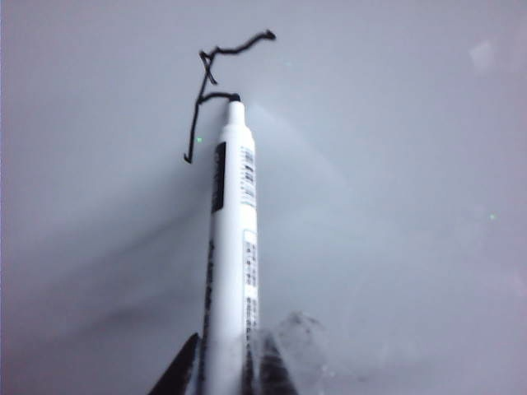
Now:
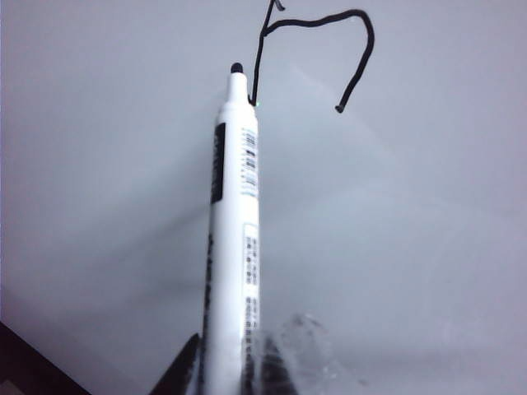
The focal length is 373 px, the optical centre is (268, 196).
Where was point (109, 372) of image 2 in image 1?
out of view
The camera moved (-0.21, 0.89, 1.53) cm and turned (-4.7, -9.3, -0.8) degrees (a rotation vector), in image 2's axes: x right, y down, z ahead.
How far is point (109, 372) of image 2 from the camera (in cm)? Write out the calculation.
Same point in image 1: out of view, so can't triangulate
Depth by eye ≈ 33.6 cm
